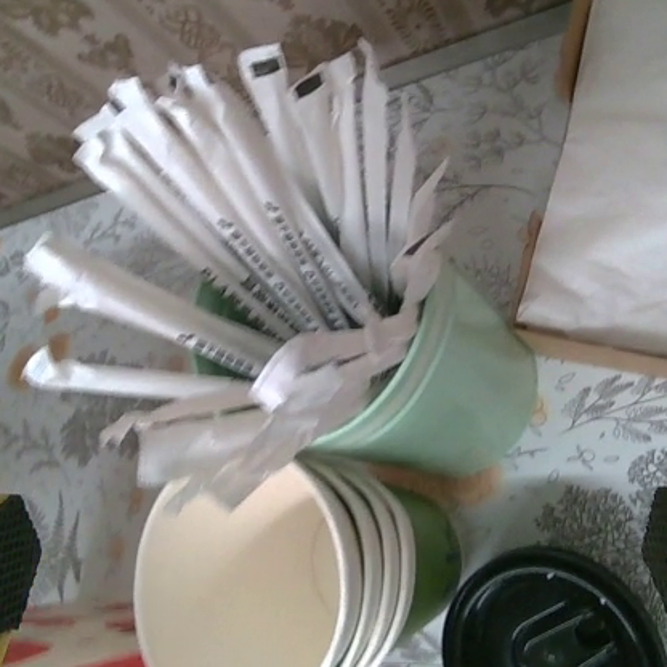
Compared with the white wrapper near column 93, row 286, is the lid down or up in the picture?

down

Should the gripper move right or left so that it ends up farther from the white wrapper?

right

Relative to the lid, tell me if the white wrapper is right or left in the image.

left

